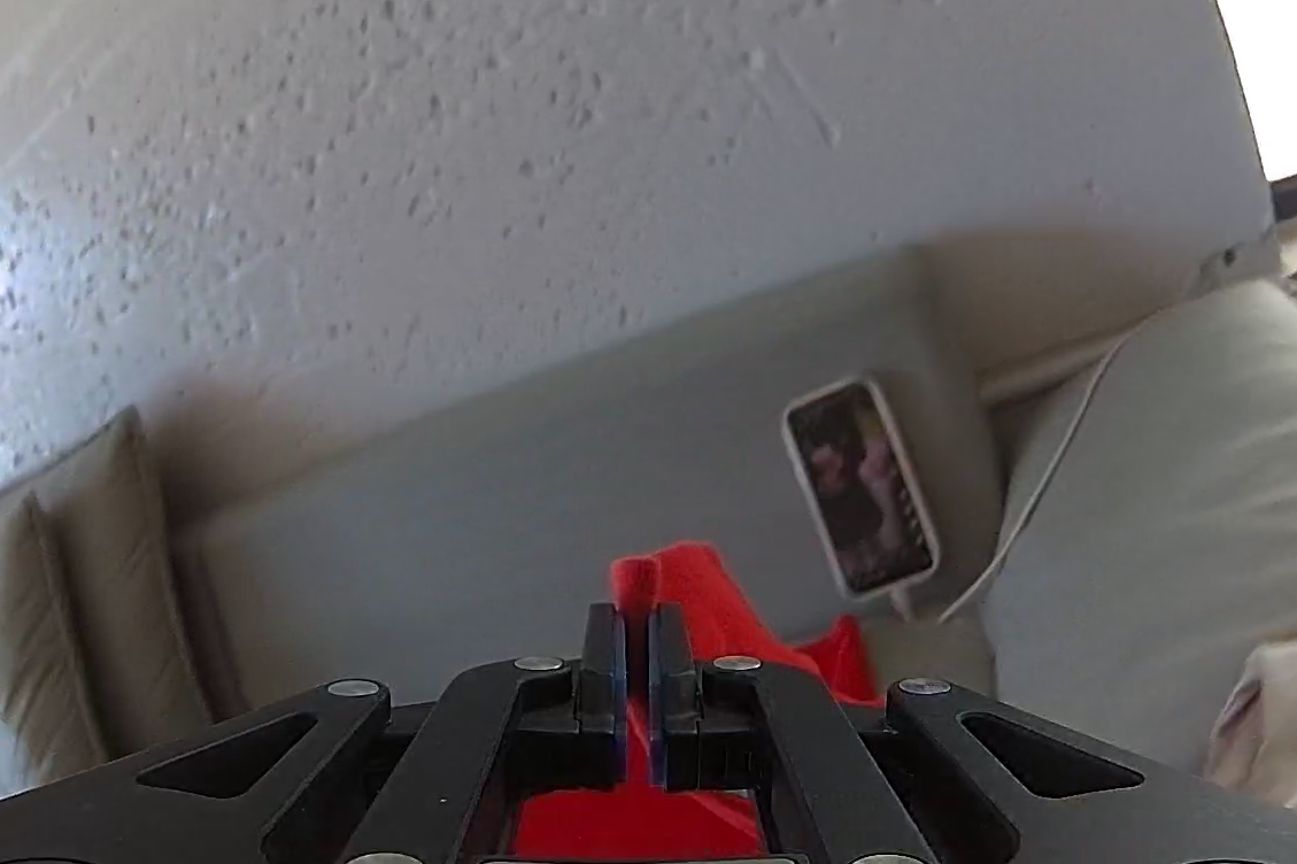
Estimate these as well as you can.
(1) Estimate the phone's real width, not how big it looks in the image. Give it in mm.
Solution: roughly 82 millimetres
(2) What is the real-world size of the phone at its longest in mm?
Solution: roughly 160 millimetres
